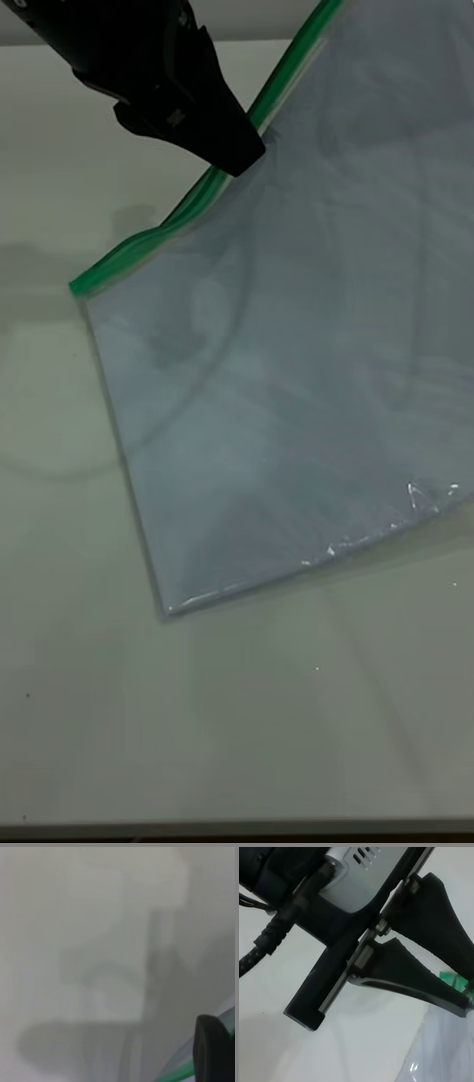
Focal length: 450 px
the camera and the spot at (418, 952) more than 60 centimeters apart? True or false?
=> False
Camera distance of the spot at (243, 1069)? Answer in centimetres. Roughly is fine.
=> 51 centimeters
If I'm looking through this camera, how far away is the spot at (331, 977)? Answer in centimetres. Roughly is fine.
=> 23 centimeters
